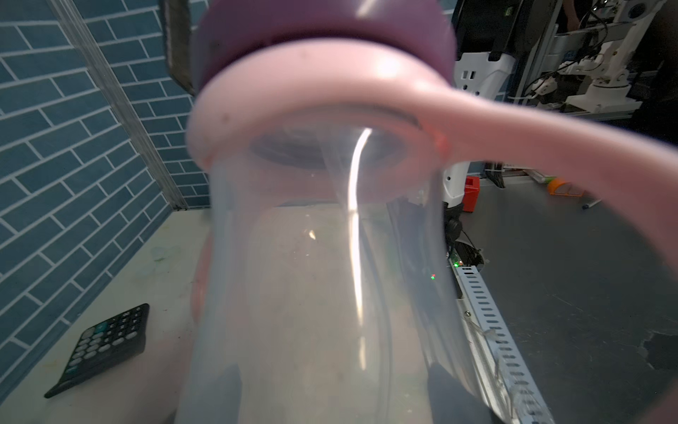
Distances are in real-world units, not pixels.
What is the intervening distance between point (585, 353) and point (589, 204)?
0.407m

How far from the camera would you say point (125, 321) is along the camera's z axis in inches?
17.97

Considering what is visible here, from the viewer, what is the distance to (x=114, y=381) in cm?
39.5

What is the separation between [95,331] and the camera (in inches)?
17.79

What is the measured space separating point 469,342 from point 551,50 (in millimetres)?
644

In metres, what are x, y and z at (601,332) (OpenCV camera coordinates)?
(0.423, 0.152, 0.369)

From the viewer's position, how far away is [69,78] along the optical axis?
53.4cm

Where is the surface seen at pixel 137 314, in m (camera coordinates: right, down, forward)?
(-0.379, 0.159, 0.464)

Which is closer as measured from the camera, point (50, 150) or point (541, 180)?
point (50, 150)

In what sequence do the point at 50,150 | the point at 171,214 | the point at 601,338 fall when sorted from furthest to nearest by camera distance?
the point at 171,214
the point at 50,150
the point at 601,338

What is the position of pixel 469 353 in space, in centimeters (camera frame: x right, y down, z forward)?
(21.2, 18.1, 36.3)

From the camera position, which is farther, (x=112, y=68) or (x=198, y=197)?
(x=198, y=197)

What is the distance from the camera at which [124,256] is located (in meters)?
0.637

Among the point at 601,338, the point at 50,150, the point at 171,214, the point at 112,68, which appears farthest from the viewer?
the point at 171,214

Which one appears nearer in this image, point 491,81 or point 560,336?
point 491,81

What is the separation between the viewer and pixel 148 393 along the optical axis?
1.233 ft

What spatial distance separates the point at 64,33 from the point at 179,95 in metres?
0.233

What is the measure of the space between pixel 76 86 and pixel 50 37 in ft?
0.279

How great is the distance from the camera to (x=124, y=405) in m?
0.368

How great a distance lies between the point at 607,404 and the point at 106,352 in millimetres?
753

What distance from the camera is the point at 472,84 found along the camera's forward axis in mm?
315

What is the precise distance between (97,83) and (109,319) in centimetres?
53.3

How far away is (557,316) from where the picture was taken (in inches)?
15.48
